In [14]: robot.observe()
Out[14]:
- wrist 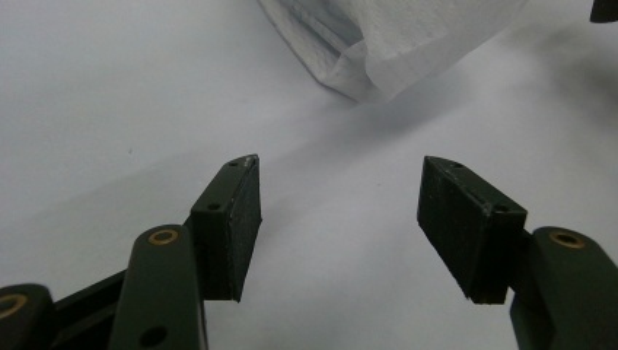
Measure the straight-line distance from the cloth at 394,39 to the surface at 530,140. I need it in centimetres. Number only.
15.3

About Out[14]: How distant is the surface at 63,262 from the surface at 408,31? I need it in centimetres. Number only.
15.6

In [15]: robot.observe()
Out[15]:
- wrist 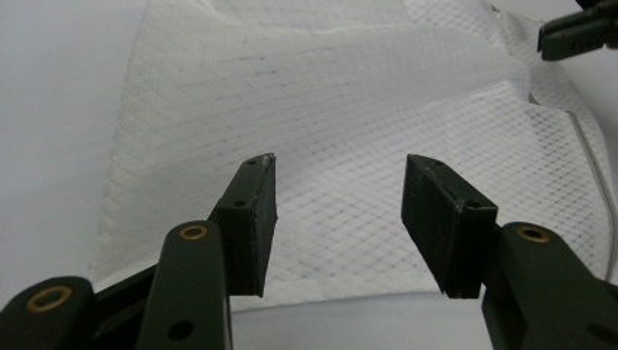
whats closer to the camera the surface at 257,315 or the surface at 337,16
surface at 257,315

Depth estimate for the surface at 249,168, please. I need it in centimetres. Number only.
9.9

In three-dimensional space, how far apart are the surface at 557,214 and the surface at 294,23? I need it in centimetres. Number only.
25.0

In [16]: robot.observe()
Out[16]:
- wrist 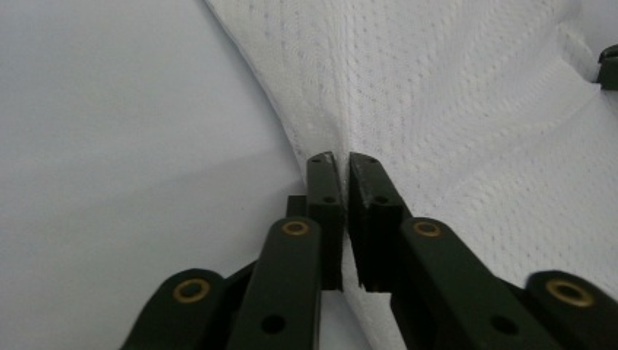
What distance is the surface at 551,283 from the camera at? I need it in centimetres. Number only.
6.2

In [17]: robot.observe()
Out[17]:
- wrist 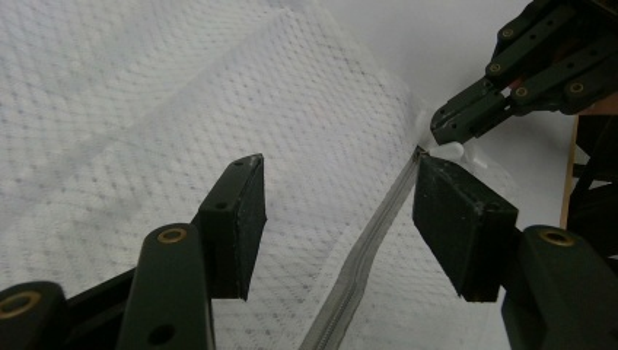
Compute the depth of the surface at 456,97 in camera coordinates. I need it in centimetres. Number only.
18.1

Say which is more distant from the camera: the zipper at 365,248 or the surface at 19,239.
zipper at 365,248

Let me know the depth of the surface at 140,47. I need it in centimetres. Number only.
16.4

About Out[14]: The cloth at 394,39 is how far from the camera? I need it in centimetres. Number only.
12.6

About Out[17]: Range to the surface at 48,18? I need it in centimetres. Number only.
15.3

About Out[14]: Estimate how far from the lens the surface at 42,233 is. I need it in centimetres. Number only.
11.2

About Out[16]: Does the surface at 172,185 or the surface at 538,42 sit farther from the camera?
surface at 538,42

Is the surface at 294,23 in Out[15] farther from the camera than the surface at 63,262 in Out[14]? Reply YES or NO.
YES.

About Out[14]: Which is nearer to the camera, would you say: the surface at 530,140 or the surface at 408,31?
surface at 408,31

